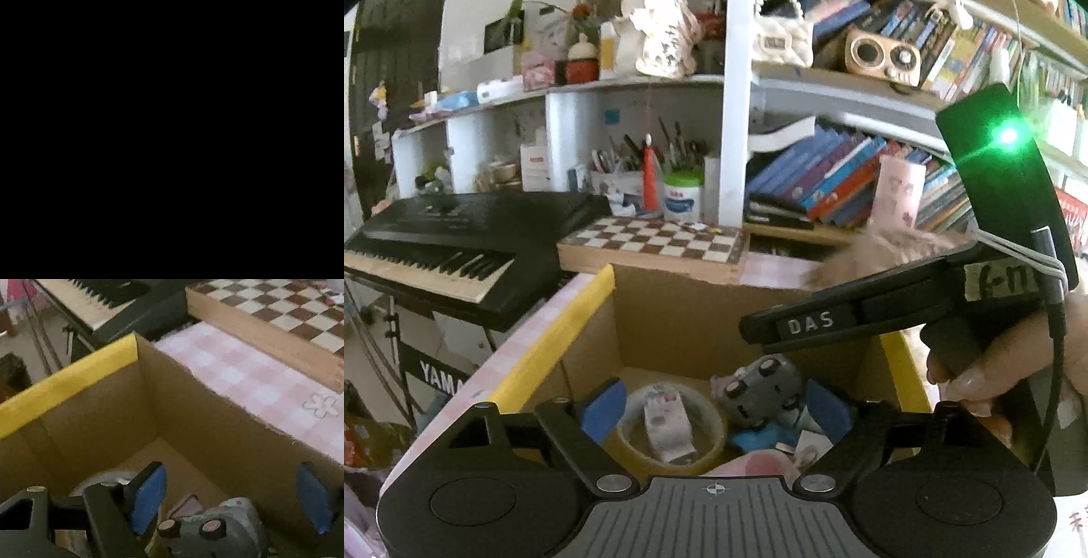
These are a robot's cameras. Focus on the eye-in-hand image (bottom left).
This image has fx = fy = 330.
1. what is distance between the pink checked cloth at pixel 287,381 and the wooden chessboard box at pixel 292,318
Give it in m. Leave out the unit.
0.080
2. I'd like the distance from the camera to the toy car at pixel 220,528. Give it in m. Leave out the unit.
0.173
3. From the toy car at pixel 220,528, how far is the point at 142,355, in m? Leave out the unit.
0.144
